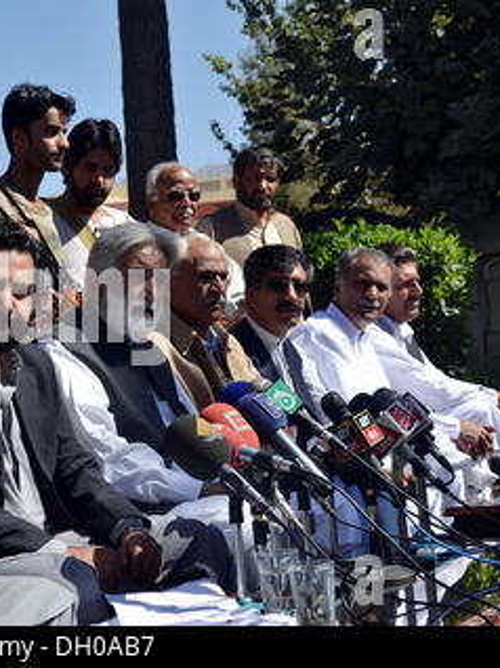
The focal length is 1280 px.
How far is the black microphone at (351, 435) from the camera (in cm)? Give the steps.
Opposite edges: (362, 394), (362, 489)
Real size parallel to the image plane ≈ 29.0 cm
Size in the image = 489 - 394 = 95 px
Depth = focal length × real size / size in the image = 1280 × 29.0 / 95 = 390.7 cm
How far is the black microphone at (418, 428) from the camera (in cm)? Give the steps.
Opposite edges: (396, 391), (451, 477)
Real size parallel to the image plane ≈ 33.3 cm
Size in the image = √((451 - 396)² + (477 - 391)²) = 102 px
Depth = focal length × real size / size in the image = 1280 × 33.3 / 102 = 417.9 cm
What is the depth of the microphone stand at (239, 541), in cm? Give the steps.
Opposite edges: (237, 495), (247, 600)
Real size parallel to the image plane ≈ 30.6 cm
Size in the image = √((247 - 237)² + (600 - 495)²) = 105 px
Depth = focal length × real size / size in the image = 1280 × 30.6 / 105 = 373.0 cm
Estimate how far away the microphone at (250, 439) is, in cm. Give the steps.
Opposite edges: (211, 404), (323, 478)
Real size parallel to the image plane ≈ 41.3 cm
Size in the image = √((323 - 211)² + (478 - 404)²) = 134 px
Depth = focal length × real size / size in the image = 1280 × 41.3 / 134 = 394.5 cm
